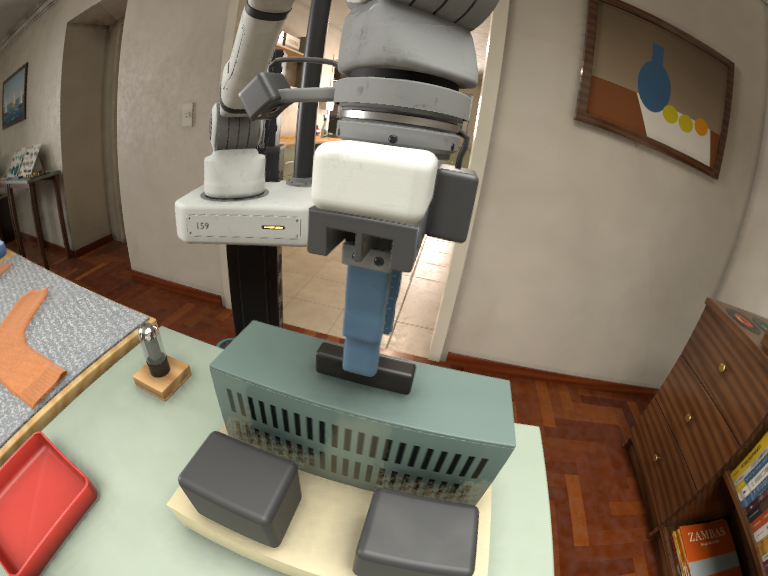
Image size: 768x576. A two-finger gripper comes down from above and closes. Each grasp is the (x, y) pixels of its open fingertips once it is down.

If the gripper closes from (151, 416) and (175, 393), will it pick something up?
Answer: No

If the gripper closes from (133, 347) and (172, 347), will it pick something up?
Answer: Yes

